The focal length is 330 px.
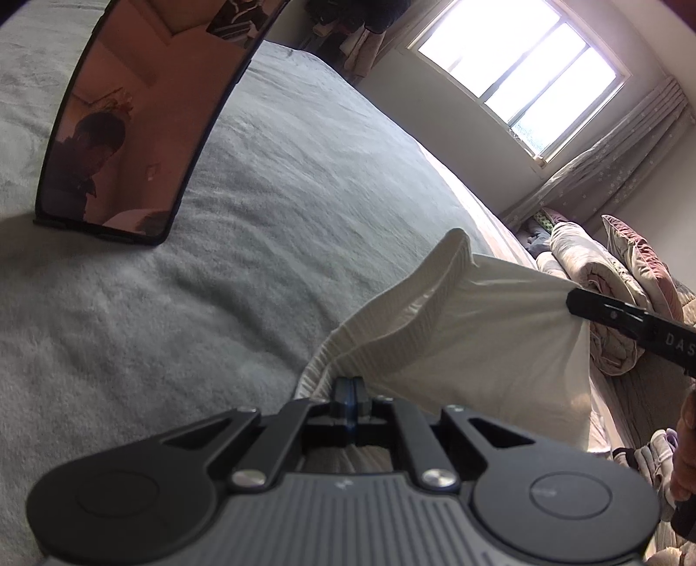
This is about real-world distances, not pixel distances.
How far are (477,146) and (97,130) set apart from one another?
2573 millimetres

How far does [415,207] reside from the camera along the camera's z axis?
47.4cm

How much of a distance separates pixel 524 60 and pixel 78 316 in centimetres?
295.7

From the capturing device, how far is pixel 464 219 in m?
0.702

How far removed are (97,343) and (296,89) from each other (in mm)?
665

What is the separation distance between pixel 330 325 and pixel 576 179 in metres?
2.533

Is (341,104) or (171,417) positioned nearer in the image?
(171,417)

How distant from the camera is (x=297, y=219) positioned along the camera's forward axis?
0.757ft

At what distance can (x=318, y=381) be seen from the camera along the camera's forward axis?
150mm

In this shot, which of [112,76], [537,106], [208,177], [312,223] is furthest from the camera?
[537,106]

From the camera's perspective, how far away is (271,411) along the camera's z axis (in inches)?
5.01

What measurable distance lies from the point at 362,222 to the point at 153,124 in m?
0.228

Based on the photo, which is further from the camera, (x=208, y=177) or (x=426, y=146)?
(x=426, y=146)

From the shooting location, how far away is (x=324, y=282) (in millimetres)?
206

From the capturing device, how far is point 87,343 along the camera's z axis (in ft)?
0.300

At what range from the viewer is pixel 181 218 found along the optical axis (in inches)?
6.38

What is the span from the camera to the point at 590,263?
0.851 meters

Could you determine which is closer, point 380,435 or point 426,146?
point 380,435

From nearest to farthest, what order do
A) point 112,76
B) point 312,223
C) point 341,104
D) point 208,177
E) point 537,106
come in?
1. point 112,76
2. point 208,177
3. point 312,223
4. point 341,104
5. point 537,106

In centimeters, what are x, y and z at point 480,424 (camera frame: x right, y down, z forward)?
(4.0, 3.4, 8.4)

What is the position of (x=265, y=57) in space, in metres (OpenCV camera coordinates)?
(-0.215, -0.683, 0.683)

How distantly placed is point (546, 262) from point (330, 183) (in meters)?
1.268

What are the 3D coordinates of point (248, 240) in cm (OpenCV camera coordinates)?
(-5.6, -3.9, 18.3)
